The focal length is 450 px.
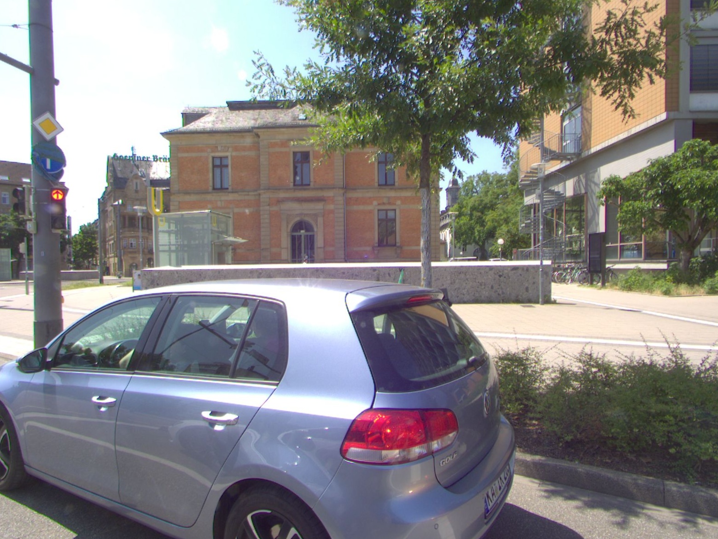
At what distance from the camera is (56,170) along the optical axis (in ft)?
28.9

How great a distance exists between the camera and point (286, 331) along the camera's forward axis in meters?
3.17

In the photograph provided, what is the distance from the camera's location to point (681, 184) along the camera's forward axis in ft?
60.1

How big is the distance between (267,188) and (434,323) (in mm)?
31071

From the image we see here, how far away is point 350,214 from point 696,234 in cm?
2009

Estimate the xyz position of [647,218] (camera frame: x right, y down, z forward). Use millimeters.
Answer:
(12356, -2094, 20244)

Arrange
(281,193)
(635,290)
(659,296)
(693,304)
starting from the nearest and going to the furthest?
(693,304) → (659,296) → (635,290) → (281,193)

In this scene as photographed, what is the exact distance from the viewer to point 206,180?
33.2 meters

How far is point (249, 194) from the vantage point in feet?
109

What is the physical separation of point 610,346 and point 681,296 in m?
12.4

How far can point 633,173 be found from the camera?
2458cm

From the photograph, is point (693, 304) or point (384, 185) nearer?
point (693, 304)

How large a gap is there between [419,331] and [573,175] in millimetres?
31895

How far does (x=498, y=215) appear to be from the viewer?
66965mm

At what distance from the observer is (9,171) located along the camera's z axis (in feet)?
247

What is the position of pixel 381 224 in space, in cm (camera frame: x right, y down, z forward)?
(187, -364, 3851)

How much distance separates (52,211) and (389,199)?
26.4 metres

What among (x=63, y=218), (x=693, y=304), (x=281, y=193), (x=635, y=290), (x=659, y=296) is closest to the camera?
(x=63, y=218)

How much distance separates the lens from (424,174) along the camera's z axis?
189 inches

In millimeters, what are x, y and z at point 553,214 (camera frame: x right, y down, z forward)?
(15049, -4099, 36319)

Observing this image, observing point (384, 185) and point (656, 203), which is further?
point (384, 185)

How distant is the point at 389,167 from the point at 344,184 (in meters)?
28.7
